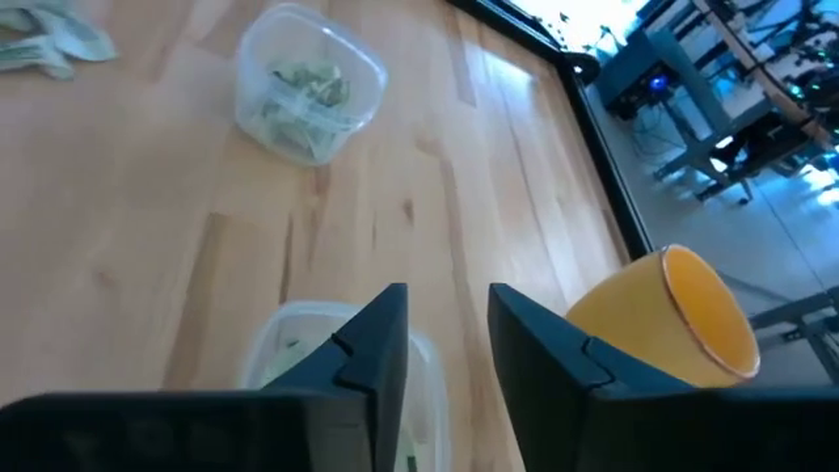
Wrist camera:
jaw alignment to the orange cup - 5.0 inches to the right, 2.7 inches down
fingertips to the orange cup along approach axis - 4.4 inches
